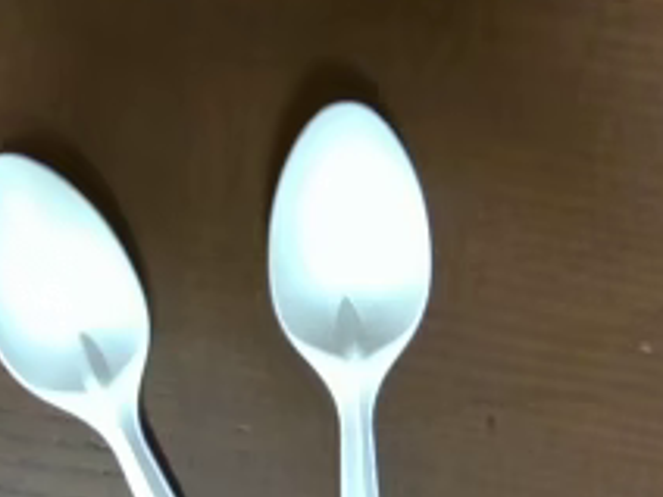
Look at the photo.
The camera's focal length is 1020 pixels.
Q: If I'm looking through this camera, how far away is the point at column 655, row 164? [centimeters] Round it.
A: Somewhere near 26 cm.
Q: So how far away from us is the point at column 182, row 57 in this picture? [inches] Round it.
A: About 10 in from the camera.
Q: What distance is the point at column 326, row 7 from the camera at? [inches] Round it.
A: 10 in or so.
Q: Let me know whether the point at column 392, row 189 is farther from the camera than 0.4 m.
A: nope
